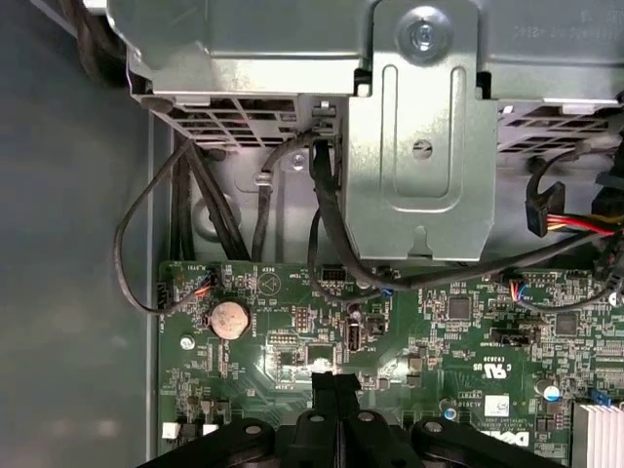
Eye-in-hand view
camera to the surface at [192, 425] distance pls
Answer in millimetres. Roughly is fine. Answer in a sentence.
The camera is separated from the surface at [192, 425] by 202 mm.
How far is the surface at [249, 137] from where the picture was taken (millimetres)? Roughly is fine. Answer in a sentence.
The distance between the lens and the surface at [249, 137] is 190 mm.
Say whether the surface at [499, 271] is located less than 500 mm from the camera that shot this.
yes
what is distance between the surface at [618, 370] and the surface at [499, 271]
Answer in millimetres. Roughly is fine. Answer in a sentence.
The surface at [618, 370] and the surface at [499, 271] are 88 mm apart.
Is the surface at [618, 370] set back farther from the camera than the surface at [369, 192]?
yes
I want to know how far the surface at [489, 277] is from the camera. Answer in millimetres. Roughly is fine. Answer in a sentence.
The surface at [489, 277] sits 206 mm from the camera.
